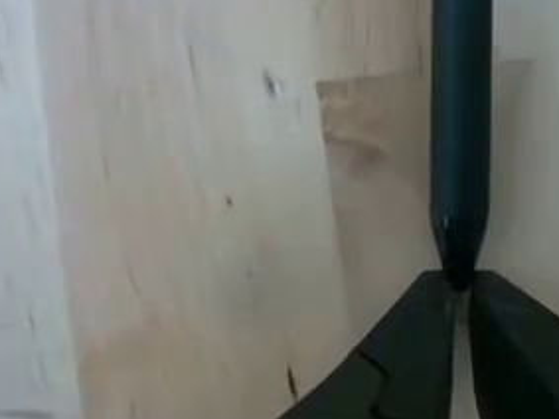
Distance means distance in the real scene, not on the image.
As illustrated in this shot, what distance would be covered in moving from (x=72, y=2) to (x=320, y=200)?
52 mm

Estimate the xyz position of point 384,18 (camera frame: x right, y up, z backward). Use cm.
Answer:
(1.8, 3.3, -10.9)

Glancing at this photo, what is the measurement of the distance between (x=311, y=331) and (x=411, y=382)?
0.042 meters

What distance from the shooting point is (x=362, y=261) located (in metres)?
0.107

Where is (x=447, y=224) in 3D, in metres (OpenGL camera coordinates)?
(0.027, -0.002, -0.100)

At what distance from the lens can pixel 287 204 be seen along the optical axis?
10.8 cm

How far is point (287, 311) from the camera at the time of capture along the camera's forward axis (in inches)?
4.23

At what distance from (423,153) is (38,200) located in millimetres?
62

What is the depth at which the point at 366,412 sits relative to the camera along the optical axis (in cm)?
6.1

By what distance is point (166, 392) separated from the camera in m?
0.107

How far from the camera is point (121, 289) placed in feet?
0.355

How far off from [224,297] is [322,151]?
2.9 cm

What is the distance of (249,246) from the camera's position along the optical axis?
0.108 m

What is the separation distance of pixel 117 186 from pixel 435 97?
0.175 ft

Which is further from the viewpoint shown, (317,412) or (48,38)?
(48,38)

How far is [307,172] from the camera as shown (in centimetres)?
10.8

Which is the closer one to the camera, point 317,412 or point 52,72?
point 317,412

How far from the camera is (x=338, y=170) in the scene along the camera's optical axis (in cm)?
10.8

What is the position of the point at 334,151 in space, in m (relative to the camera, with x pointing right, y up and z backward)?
(0.010, 0.010, -0.108)

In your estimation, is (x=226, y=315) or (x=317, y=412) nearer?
(x=317, y=412)
